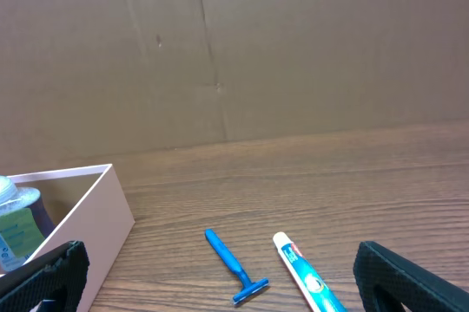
Right or left: which way to slide the gripper toward the blue razor?
=> right
How much reach is still needed along the approach axis to get level with the blue razor? Roughly is fine. Spell it out.
=> thirteen centimetres
Does the hand have to go higher or lower in its camera image to point at the blue razor?
=> down
